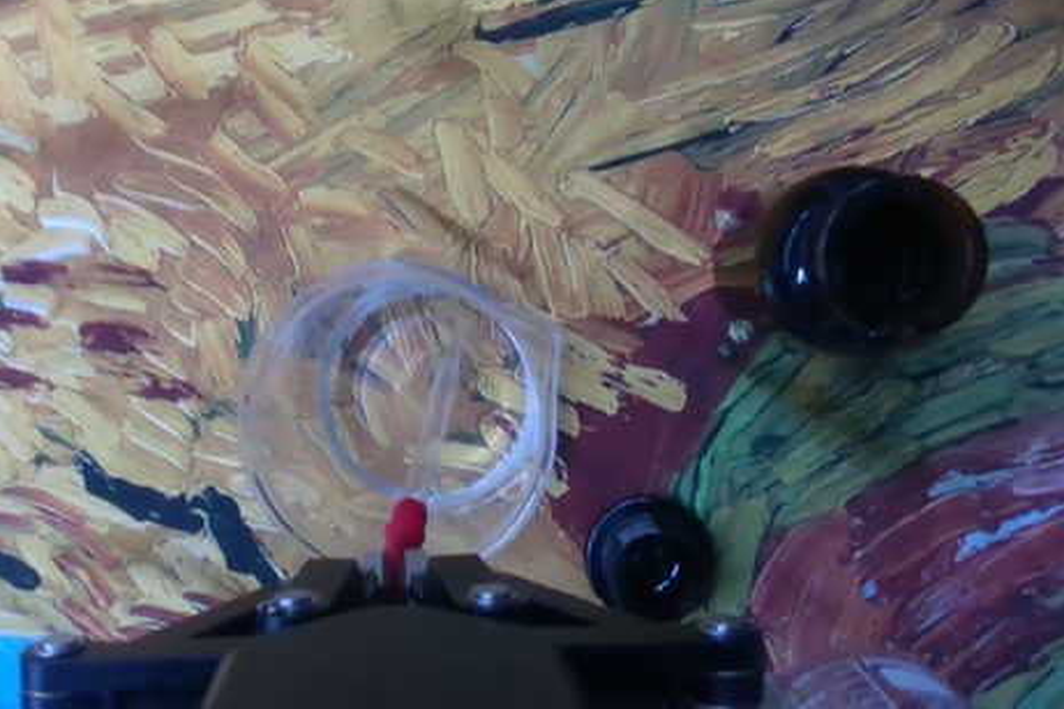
If a text caption were centered exactly between the dark bottle seen at (873, 250) and the small black cap seen at (652, 550), on which side of the caption would the dark bottle seen at (873, 250) be: left or right?
a. left b. right
b.

Putting the dark bottle seen at (873, 250) into the spot the small black cap seen at (652, 550) currently occupies means moving it which way in the image, right or left?
a. left b. right
a.

To crop the dark bottle seen at (873, 250) out of the photo while keeping the small black cap seen at (652, 550), which edge should you trim from: top or bottom?
a. top b. bottom
a.

